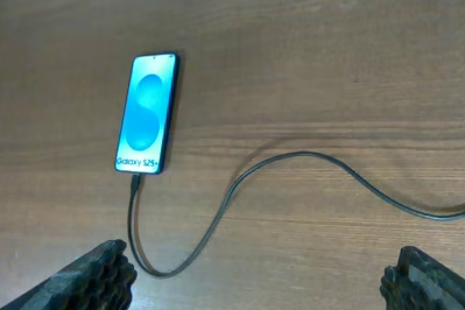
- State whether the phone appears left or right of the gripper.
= left
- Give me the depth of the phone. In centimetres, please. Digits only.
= 48.6
